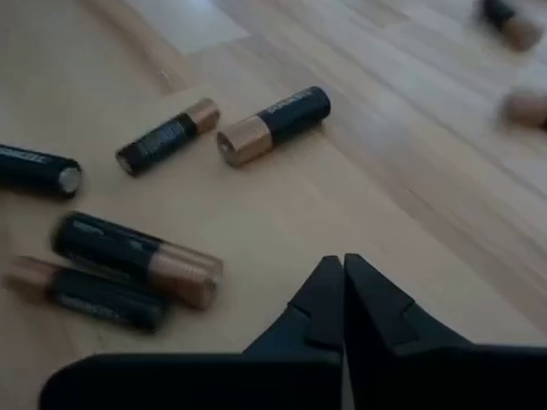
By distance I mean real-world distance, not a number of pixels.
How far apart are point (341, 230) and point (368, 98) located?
7.9 cm

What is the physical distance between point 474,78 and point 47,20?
23.3cm

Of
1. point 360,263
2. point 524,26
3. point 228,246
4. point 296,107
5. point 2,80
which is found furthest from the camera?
point 524,26

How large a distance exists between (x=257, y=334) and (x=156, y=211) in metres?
0.056

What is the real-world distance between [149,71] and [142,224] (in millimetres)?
94

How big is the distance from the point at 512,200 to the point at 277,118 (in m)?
0.094

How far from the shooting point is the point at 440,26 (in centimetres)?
22.9

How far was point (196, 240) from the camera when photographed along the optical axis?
0.125m

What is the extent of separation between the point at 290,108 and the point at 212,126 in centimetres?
3.3

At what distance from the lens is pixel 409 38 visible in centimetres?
21.8

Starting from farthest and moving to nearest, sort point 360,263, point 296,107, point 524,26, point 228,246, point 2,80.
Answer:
1. point 524,26
2. point 2,80
3. point 296,107
4. point 228,246
5. point 360,263

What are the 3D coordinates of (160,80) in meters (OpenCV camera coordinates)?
(-0.053, -0.058, 0.184)

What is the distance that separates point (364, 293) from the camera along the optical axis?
0.078 metres

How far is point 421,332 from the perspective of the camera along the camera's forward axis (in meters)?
0.062

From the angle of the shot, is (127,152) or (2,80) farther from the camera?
(2,80)

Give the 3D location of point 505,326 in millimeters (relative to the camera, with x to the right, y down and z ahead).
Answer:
(67, 36, 107)

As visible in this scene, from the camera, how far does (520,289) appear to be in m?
0.115

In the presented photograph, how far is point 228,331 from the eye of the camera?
0.349 feet

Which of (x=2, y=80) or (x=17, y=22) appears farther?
(x=17, y=22)

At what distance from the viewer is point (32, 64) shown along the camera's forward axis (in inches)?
7.47

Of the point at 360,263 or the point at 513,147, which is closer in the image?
the point at 360,263

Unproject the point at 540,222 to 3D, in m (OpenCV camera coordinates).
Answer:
(0.096, 0.006, 0.132)

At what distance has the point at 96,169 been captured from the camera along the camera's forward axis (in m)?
0.146
